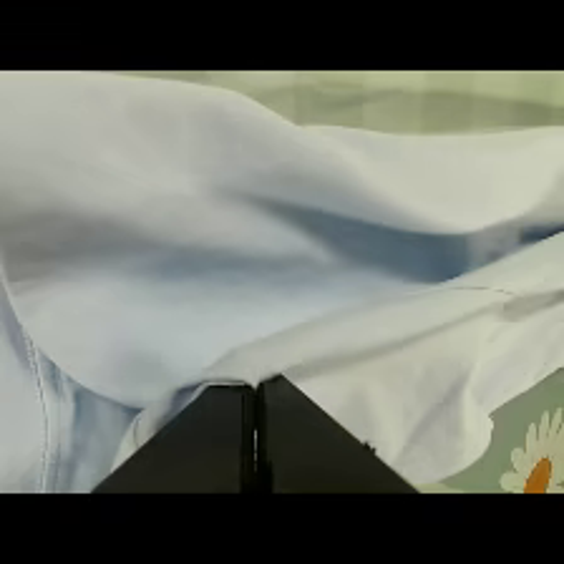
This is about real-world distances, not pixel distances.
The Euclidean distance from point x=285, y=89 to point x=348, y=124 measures 3.7 centimetres.
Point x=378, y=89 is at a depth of 26.9 centimetres.
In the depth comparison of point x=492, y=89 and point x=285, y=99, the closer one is point x=285, y=99.
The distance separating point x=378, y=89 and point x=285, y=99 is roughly 5.4 centimetres.
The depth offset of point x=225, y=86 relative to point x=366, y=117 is -4.5 centimetres.
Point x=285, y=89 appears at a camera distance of 23.9 centimetres.
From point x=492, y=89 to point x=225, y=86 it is 16.9 centimetres.
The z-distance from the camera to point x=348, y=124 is 26.2 centimetres.
